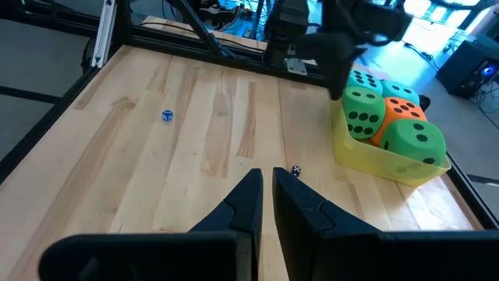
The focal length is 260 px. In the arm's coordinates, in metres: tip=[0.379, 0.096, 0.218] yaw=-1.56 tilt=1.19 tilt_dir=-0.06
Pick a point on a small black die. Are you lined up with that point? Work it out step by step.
Small black die: pixel (295, 167)
Where the gripper would land, going straight down: below the picture
Offset right in the picture ≈ 0.107 m
Offset up in the picture ≈ 0.215 m
Picture right, in the arm's axes = (cos(yaw), sin(yaw)) = (cos(-1.56), sin(-1.56)) = (0.011, -1.000)
Picture up, in the arm's axes = (-sin(yaw), cos(yaw)) = (1.000, 0.011)
Move = offset right × picture right + offset up × picture up = 0.107 × (0.011, -1.000) + 0.215 × (1.000, 0.011) = (0.216, -0.105) m
Target = tip + move = (0.379, 0.096) + (0.216, -0.105) = (0.595, -0.009) m
Distance to move = √(0.216² + (-0.105)²) = 0.240 m
Lined up (within 0.02 m)? 0.240 ≥ 0.02, so no
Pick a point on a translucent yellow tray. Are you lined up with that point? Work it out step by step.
Translucent yellow tray: pixel (361, 156)
Where the gripper would land, going straight down: below the picture
Offset right in the picture ≈ 0.230 m
Offset up in the picture ≈ 0.244 m
Picture right, in the arm's axes = (cos(yaw), sin(yaw)) = (cos(-1.56), sin(-1.56)) = (0.011, -1.000)
Picture up, in the arm's axes = (-sin(yaw), cos(yaw)) = (1.000, 0.011)
Move = offset right × picture right + offset up × picture up = 0.230 × (0.011, -1.000) + 0.244 × (1.000, 0.011) = (0.247, -0.227) m
Target = tip + move = (0.379, 0.096) + (0.247, -0.227) = (0.626, -0.131) m
Distance to move = √(0.247² + (-0.227)²) = 0.335 m
Lined up (within 0.02 m)? 0.335 ≥ 0.02, so no
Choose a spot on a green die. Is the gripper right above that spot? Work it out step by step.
Green die: pixel (362, 102)
Where the gripper would land, going straight down: below the picture
Offset right in the picture ≈ 0.229 m
Offset up in the picture ≈ 0.322 m
Picture right, in the arm's axes = (cos(yaw), sin(yaw)) = (cos(-1.56), sin(-1.56)) = (0.011, -1.000)
Picture up, in the arm's axes = (-sin(yaw), cos(yaw)) = (1.000, 0.011)
Move = offset right × picture right + offset up × picture up = 0.229 × (0.011, -1.000) + 0.322 × (1.000, 0.011) = (0.325, -0.225) m
Target = tip + move = (0.379, 0.096) + (0.325, -0.225) = (0.704, -0.129) m
Distance to move = √(0.325² + (-0.225)²) = 0.395 m
Lined up (within 0.02 m)? 0.395 ≥ 0.02, so no
